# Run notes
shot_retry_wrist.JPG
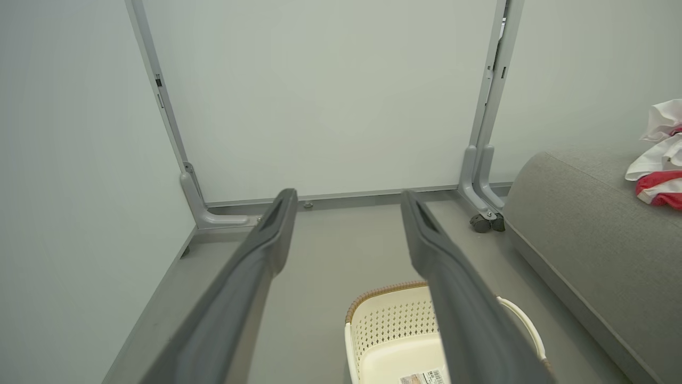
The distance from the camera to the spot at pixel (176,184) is 27.4 in.
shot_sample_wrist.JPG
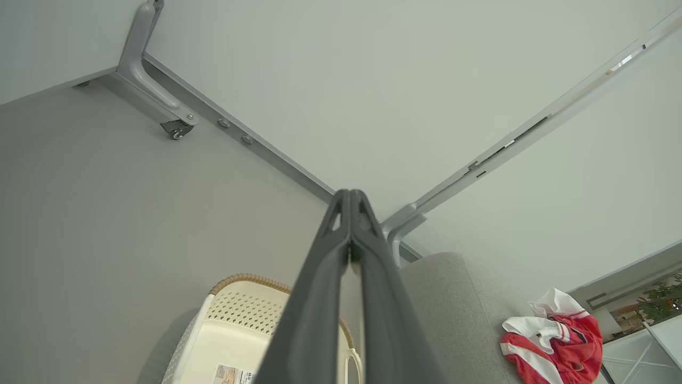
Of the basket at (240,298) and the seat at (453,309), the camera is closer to the basket.
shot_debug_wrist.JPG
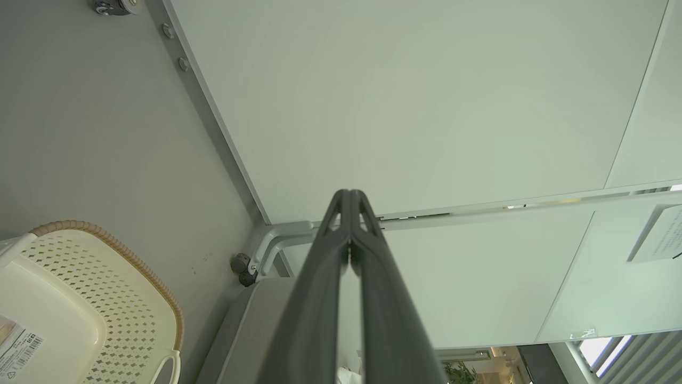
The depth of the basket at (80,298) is 15.7 in.
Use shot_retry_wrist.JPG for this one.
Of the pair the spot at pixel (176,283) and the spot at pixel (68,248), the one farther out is the spot at pixel (176,283).
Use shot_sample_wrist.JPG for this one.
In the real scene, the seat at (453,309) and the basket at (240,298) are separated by 18.5 in, point to point.
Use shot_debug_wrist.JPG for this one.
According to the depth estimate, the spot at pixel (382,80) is 26.2 in from the camera.
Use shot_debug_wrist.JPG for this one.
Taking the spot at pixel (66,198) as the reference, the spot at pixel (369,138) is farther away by 13.5 in.
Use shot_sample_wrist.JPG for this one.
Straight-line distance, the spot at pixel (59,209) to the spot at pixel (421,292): 30.9 in.
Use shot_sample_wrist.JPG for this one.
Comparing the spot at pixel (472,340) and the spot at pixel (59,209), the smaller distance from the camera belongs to the spot at pixel (59,209).
